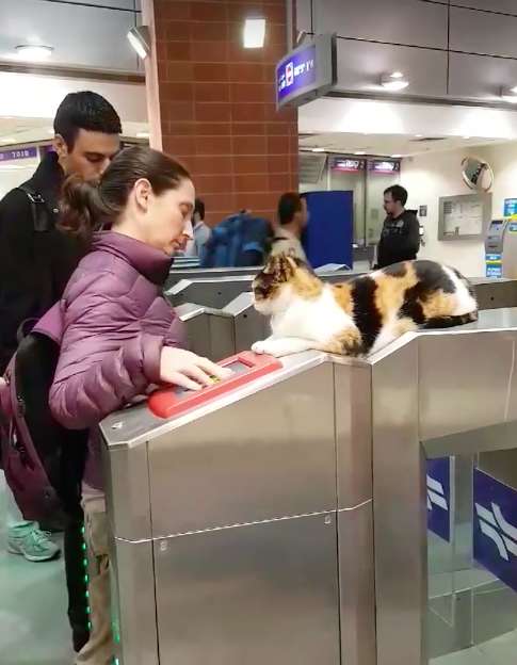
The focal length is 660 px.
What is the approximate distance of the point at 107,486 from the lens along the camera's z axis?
87cm

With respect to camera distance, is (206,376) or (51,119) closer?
(206,376)

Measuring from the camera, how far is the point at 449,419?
962 millimetres

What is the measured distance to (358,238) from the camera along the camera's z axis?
31.9ft

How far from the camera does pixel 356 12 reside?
5.92 meters

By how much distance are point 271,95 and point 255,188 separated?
640 mm

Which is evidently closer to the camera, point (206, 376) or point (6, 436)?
point (206, 376)

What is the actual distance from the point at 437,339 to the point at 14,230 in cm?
101

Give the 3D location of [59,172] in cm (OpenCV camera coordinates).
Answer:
(-48, -38, 157)

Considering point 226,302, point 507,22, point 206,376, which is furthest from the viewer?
point 507,22

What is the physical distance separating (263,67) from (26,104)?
2014 mm

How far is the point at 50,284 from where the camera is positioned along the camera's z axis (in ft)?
4.97

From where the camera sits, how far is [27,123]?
6.16 m

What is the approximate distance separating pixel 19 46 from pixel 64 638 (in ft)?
14.8

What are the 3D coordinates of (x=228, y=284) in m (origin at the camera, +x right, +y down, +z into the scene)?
(-0.11, -0.18, 2.41)

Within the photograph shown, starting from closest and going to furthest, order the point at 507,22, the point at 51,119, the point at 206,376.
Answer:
the point at 206,376
the point at 51,119
the point at 507,22

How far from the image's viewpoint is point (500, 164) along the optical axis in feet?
29.9

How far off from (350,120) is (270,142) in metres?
2.12

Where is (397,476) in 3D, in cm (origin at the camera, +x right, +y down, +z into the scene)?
(20, 21, 96)

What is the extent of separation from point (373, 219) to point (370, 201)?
27cm

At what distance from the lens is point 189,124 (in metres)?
4.52

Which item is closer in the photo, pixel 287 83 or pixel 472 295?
pixel 472 295

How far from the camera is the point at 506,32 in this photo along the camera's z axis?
667 cm
